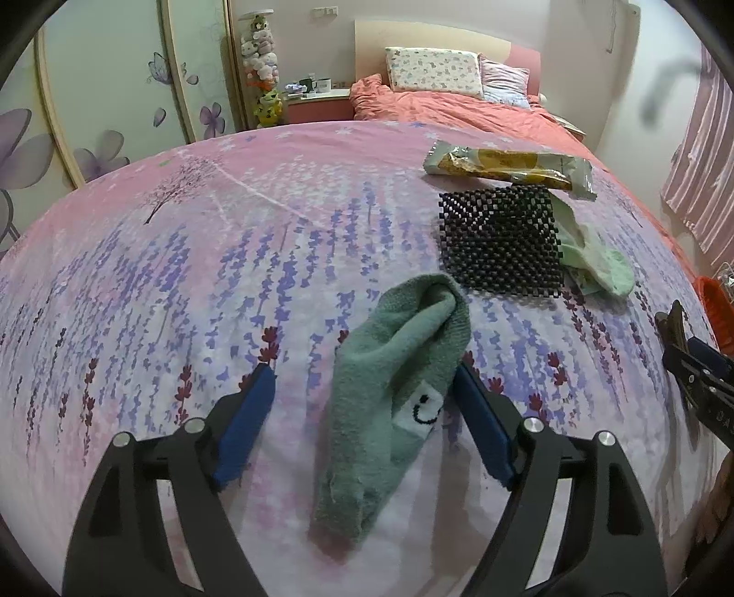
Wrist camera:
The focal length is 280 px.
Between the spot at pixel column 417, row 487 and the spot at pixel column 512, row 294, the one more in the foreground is the spot at pixel column 417, row 487.
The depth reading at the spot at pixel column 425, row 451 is 106 mm.
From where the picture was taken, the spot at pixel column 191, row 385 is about 120 mm away.
